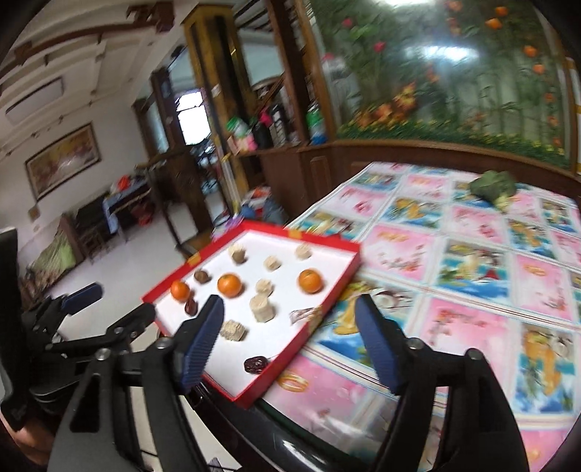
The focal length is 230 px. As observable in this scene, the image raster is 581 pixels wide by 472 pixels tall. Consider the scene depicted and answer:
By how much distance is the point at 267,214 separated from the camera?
1.854 metres

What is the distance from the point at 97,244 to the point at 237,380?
423.9 centimetres

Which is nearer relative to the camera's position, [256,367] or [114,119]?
[256,367]

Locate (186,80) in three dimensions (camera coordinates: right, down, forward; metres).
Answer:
(-2.302, -3.494, 3.765)

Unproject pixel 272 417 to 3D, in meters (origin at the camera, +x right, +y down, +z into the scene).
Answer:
(-0.017, 0.176, 0.167)

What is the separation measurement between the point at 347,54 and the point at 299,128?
704 mm

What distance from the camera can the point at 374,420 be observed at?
0.463 ft

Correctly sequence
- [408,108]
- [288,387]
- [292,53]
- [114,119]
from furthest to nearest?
[114,119] → [292,53] → [408,108] → [288,387]

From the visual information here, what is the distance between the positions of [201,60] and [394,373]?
2662mm

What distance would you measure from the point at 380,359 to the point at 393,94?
153.5 centimetres

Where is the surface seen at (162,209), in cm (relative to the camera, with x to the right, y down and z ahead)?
(-68.0, -14.7, 106.7)

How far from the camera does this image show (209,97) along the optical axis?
75.57 inches

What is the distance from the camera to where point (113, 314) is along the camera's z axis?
148.5 cm

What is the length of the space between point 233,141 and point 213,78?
73.3 cm

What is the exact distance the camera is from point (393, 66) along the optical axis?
100.2 cm

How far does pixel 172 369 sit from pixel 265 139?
1.904m

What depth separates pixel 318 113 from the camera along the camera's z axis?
4.724 feet

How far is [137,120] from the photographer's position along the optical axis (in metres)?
3.815

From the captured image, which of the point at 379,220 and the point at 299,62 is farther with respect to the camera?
the point at 299,62

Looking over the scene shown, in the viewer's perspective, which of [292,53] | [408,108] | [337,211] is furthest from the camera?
[292,53]

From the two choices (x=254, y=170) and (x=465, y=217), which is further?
(x=254, y=170)

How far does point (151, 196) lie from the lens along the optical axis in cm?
355.6

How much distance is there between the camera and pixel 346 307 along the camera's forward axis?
0.278 m
